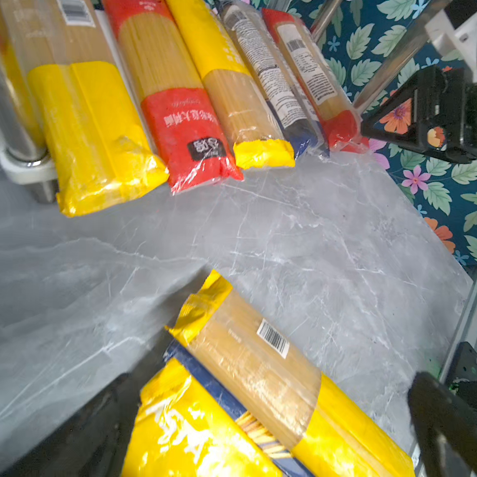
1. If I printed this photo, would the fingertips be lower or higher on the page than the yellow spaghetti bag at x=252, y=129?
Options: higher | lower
lower
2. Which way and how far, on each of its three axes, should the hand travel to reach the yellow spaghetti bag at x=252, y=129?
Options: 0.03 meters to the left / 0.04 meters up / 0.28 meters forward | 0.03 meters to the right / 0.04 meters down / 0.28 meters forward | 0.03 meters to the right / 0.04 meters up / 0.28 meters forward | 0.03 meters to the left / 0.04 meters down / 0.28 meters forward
0.03 meters to the left / 0.04 meters up / 0.28 meters forward
